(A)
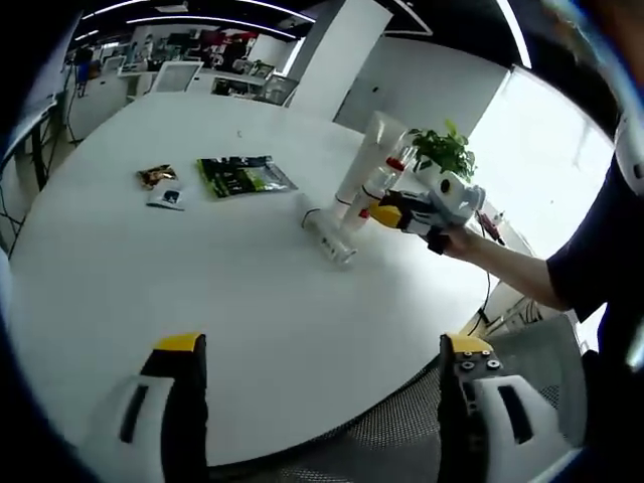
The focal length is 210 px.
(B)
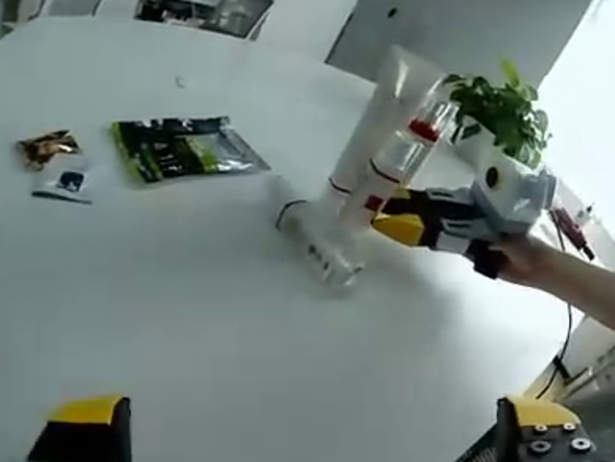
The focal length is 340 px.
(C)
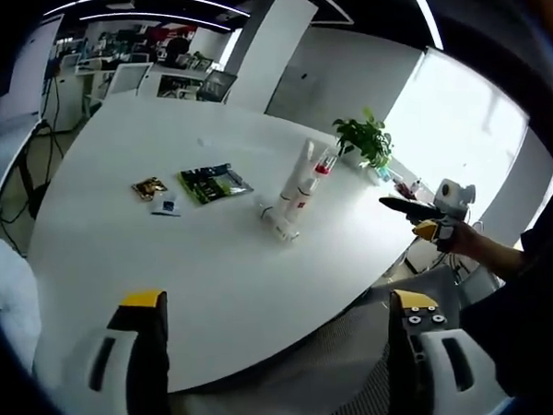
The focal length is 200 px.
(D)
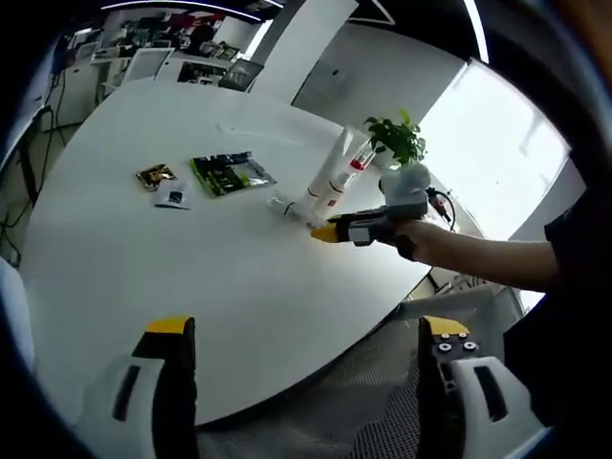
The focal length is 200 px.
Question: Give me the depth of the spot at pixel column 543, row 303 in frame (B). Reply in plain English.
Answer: About 0.449 m from the camera.

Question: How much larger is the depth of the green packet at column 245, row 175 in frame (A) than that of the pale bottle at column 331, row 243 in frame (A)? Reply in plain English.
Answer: The green packet at column 245, row 175 in frame (A) is 0.053 m farther back.

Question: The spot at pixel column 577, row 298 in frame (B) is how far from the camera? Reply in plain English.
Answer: Maybe 0.288 m.

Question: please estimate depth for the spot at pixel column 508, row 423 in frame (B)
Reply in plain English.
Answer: The spot at pixel column 508, row 423 in frame (B) sits about 0.080 m away.

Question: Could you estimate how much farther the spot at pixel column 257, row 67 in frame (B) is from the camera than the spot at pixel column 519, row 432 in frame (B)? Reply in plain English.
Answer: I'd say 0.660 m.

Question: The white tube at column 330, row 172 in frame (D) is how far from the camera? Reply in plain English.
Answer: It's roughly 0.365 m from the lens.

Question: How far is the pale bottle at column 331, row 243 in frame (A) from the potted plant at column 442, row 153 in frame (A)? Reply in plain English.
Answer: Roughly 0.877 m in a straight line.

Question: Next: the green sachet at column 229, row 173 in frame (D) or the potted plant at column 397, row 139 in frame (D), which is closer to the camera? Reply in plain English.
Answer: Should be the green sachet.

